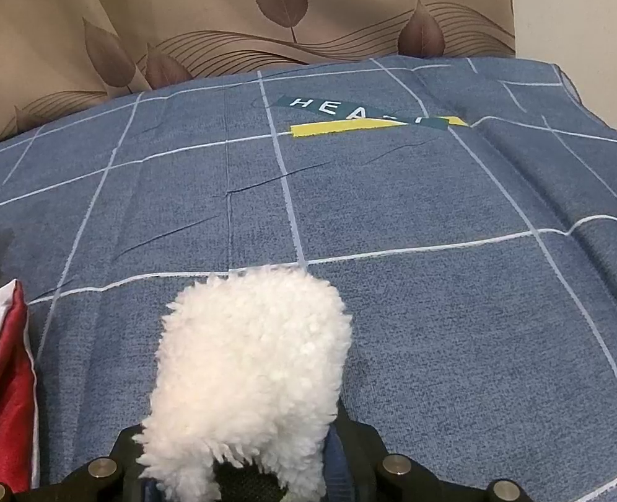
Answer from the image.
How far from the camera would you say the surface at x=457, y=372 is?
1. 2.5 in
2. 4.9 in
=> 2
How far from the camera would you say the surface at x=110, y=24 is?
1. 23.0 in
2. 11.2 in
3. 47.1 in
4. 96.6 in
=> 2
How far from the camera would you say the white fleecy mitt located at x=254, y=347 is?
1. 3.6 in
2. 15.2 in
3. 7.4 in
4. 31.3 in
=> 1
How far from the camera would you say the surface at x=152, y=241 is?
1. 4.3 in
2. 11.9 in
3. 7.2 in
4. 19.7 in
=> 3
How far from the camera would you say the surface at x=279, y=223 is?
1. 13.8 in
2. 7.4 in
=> 2
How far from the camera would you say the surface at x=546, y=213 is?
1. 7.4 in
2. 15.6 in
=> 1
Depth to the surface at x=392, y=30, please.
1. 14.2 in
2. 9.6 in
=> 1
